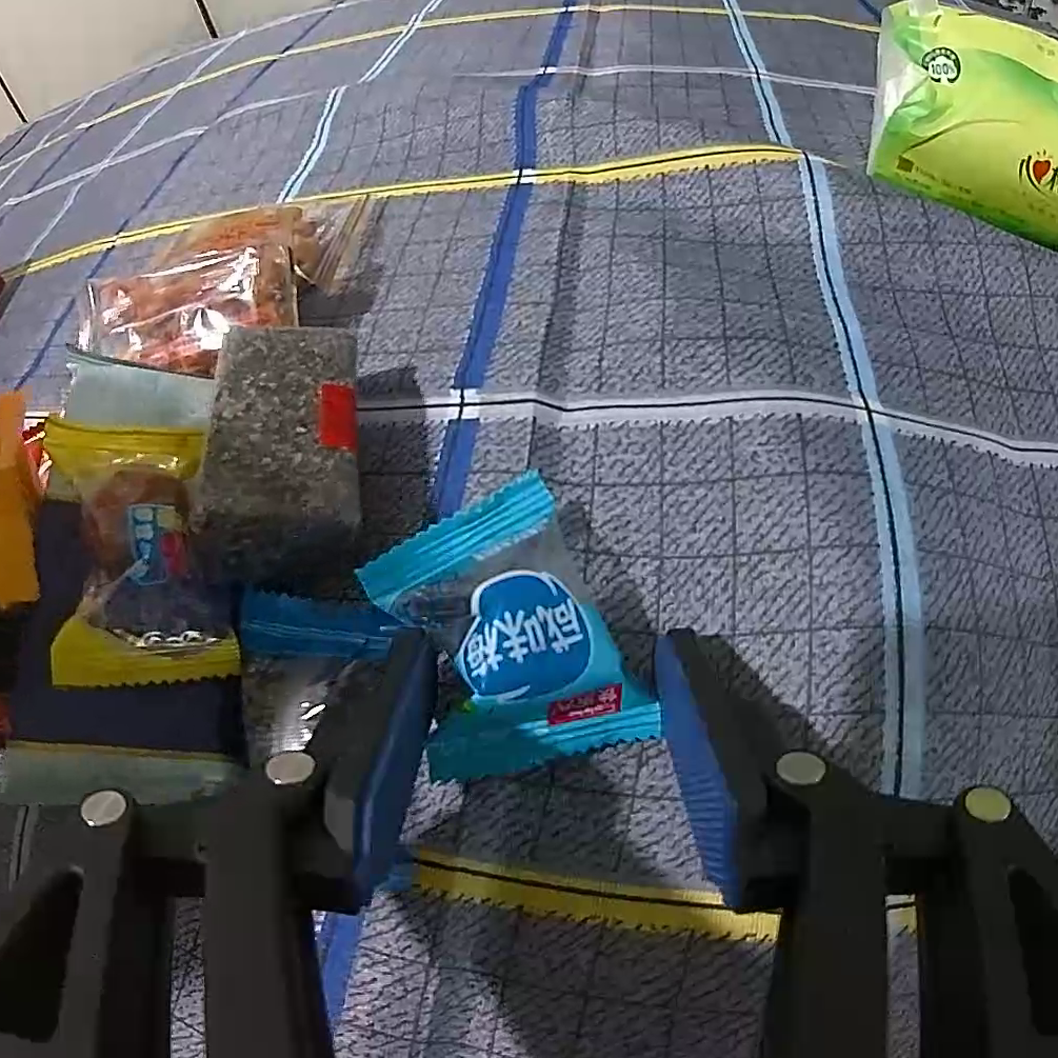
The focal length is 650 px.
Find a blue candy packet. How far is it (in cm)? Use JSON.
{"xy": [493, 579], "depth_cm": 11.5}
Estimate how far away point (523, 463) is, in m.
0.155
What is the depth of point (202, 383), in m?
0.160
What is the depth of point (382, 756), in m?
0.083
